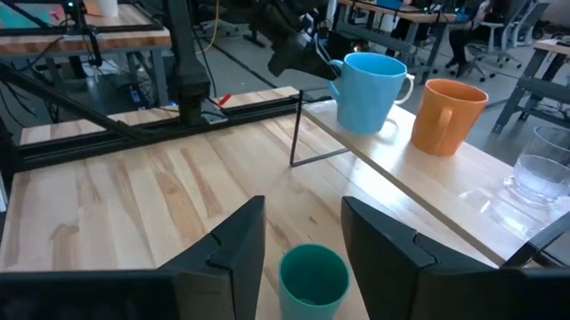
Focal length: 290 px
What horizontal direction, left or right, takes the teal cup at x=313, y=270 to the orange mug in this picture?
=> right
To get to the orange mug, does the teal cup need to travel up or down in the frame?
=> up
